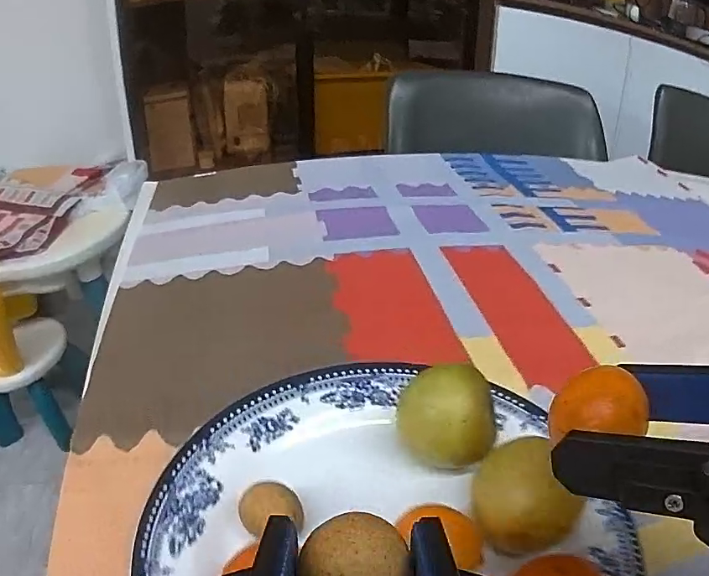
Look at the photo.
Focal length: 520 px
**Taking 30 inches as the threshold, is point x=13, y=394 beyond it from the camera?**
yes

**Report the depth value at the blue-and-white patterned plate at x=191, y=469. Measure in inches.**
9 inches

**Quick one: depth of point x=16, y=134 in inches?**
51 inches

**Check whether the distance from the camera to point x=21, y=511 is below 70 inches.**
yes

